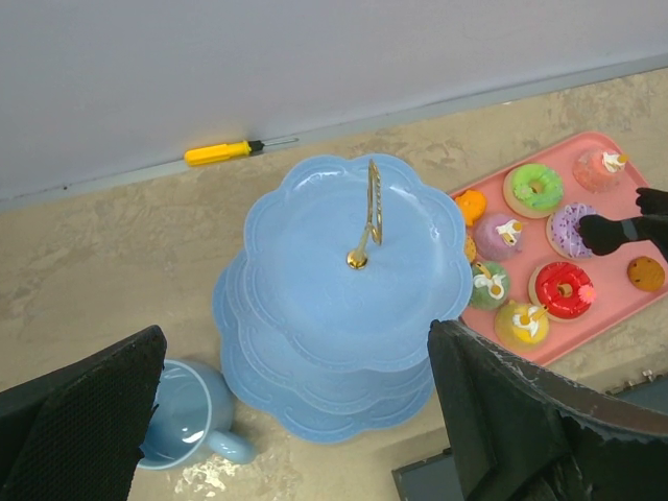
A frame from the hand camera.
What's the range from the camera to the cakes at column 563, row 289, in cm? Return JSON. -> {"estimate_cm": 49.8}
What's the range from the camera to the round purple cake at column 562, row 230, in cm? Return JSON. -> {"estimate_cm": 52.3}
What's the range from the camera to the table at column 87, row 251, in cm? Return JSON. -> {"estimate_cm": 51.3}
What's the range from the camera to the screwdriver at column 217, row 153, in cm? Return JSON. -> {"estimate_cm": 57.0}
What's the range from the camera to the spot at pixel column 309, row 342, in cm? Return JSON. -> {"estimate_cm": 28.8}
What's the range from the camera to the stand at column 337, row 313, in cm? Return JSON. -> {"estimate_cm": 29.8}
